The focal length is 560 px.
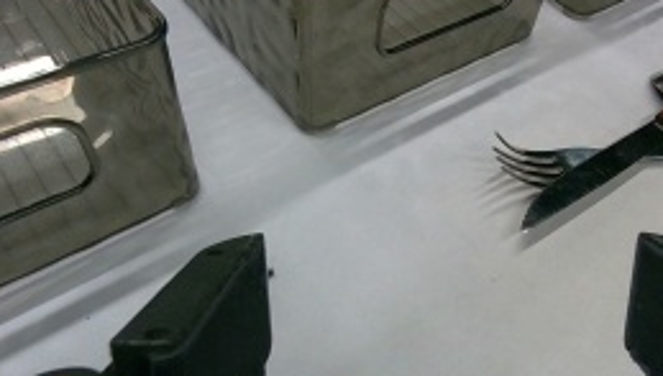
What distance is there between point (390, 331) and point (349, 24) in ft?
0.379

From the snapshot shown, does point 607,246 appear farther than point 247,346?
Yes

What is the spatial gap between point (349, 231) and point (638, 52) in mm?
207

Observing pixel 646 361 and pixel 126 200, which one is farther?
pixel 126 200

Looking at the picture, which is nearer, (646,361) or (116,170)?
(646,361)

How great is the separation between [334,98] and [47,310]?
13.3 cm

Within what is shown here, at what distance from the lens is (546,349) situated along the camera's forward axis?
0.189 meters

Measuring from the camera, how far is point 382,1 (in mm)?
216

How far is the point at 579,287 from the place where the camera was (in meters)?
0.205

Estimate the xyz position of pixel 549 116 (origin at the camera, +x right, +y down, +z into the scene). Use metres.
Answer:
(0.108, -0.036, 0.266)

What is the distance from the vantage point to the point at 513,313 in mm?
199

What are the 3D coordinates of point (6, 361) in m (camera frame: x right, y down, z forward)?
(-0.103, 0.056, 0.189)

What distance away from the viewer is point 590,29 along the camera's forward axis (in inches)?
12.28

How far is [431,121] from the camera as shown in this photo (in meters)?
0.262

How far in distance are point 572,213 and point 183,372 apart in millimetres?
202

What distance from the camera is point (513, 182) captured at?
9.40 inches

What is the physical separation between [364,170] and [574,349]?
0.368 feet

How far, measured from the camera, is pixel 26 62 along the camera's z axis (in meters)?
0.278

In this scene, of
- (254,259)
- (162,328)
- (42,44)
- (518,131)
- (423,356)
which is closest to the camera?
(162,328)

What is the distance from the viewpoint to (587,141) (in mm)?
255

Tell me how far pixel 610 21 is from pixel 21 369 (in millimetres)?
334

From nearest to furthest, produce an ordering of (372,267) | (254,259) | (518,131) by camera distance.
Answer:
1. (254,259)
2. (372,267)
3. (518,131)

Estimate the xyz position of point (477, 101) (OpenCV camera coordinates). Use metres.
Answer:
(0.073, -0.043, 0.272)
